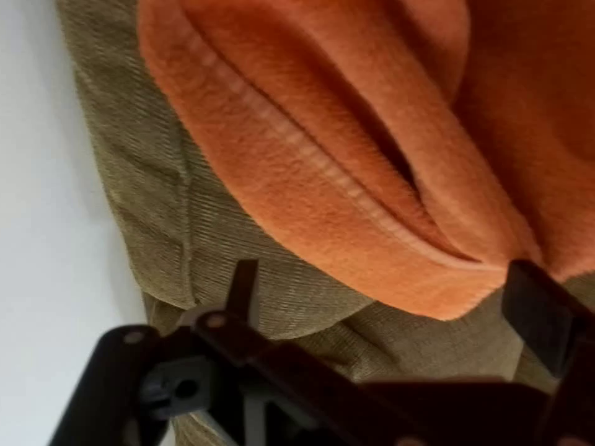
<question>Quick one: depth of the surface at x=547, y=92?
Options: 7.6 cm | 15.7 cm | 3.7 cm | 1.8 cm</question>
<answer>15.7 cm</answer>
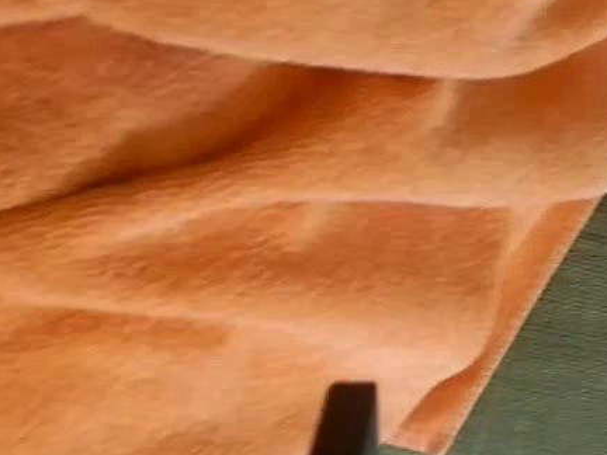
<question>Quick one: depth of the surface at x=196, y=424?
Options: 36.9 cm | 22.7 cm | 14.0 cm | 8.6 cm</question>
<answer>36.9 cm</answer>
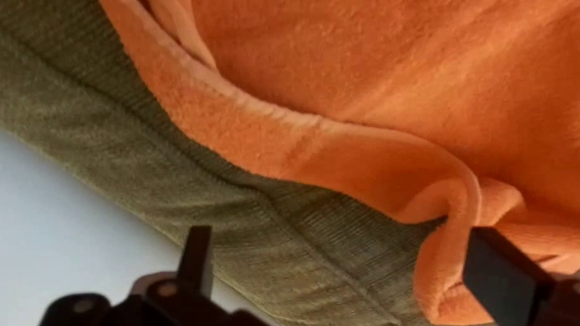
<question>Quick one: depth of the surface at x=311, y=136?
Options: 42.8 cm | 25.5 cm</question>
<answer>25.5 cm</answer>
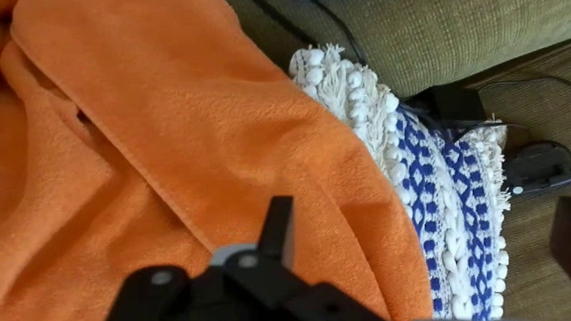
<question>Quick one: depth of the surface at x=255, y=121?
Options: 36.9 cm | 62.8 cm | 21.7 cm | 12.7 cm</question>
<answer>36.9 cm</answer>
